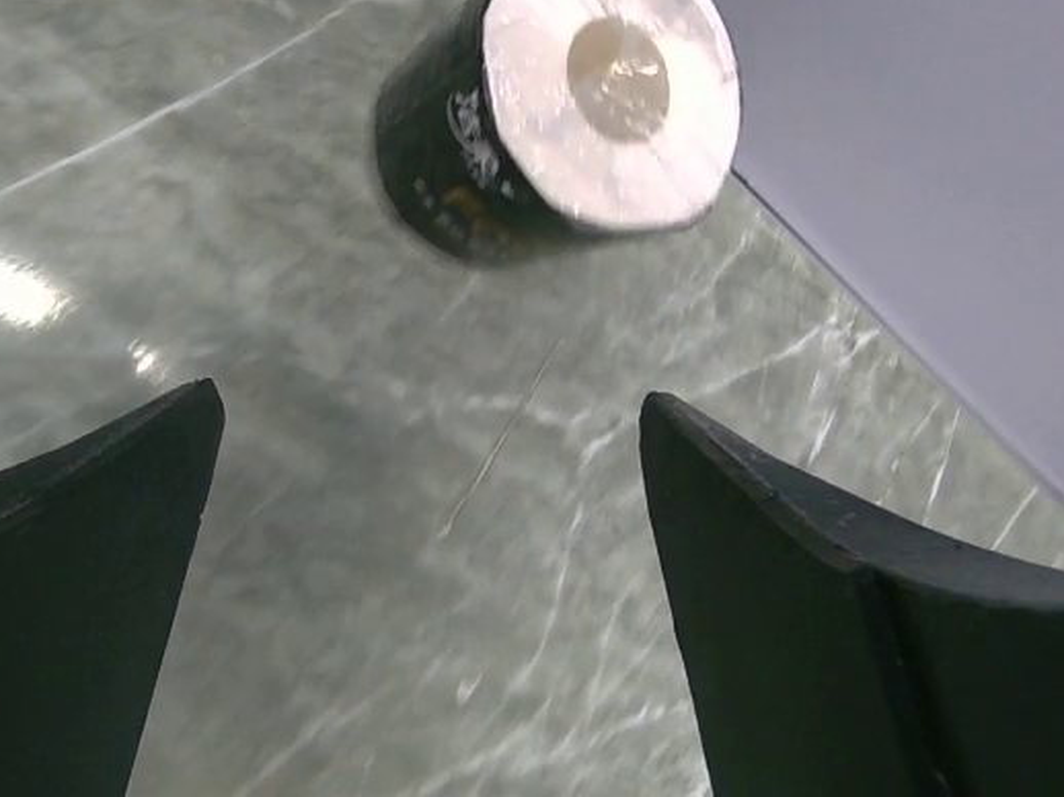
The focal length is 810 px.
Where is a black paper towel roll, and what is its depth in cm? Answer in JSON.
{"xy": [563, 118], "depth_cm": 24.2}
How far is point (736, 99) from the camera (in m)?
0.271
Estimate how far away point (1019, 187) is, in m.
0.325
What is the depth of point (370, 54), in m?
0.327
